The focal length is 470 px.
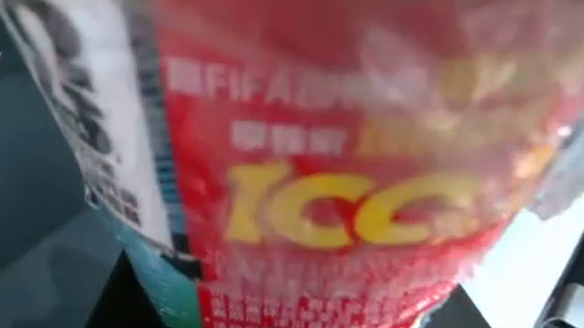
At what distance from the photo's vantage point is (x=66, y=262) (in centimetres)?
28.8

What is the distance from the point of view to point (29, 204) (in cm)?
30.3

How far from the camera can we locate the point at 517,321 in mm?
434

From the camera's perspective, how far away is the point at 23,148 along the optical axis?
0.327 metres

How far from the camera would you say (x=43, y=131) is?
1.119 feet

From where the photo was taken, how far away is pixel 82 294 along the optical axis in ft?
0.916
